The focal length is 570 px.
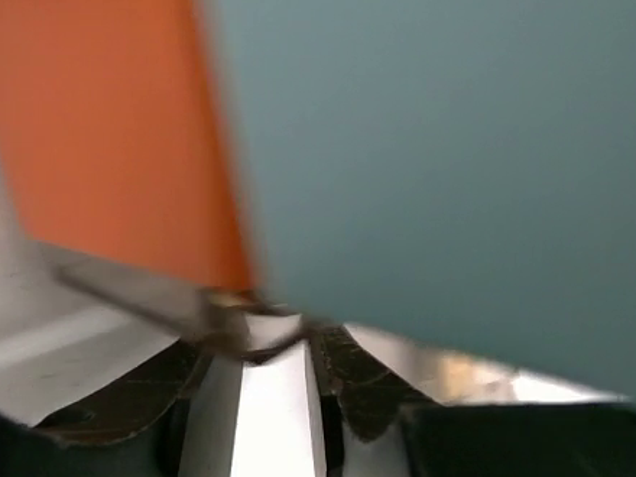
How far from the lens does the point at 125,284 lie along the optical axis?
12.3 cm

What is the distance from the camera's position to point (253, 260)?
59mm

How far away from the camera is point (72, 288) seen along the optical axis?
117 millimetres

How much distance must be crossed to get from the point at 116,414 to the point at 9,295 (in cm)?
5.3

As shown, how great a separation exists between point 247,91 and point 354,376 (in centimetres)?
5.5

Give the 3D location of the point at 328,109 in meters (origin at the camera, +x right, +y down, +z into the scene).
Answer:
(0.001, -0.010, 0.042)

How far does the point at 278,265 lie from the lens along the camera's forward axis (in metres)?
0.054

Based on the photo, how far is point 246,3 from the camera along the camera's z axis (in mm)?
44

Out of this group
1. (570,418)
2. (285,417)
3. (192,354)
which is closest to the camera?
(570,418)

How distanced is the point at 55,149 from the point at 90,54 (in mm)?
22

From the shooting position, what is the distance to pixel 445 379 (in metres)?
0.217

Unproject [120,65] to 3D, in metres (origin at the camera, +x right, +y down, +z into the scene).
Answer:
(-0.021, -0.019, 0.061)

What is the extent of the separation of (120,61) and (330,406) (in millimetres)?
54

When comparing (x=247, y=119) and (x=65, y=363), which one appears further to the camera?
(x=65, y=363)

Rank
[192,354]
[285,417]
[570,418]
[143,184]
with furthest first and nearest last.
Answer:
[285,417] > [192,354] > [143,184] > [570,418]

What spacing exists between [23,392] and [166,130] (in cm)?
8.4

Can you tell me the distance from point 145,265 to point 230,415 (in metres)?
0.074

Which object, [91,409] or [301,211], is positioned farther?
[91,409]

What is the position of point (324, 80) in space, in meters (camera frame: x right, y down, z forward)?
(0.000, -0.012, 0.042)

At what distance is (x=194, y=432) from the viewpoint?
0.091 metres

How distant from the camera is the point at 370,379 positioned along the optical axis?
89 millimetres

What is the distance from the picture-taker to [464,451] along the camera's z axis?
0.033 m
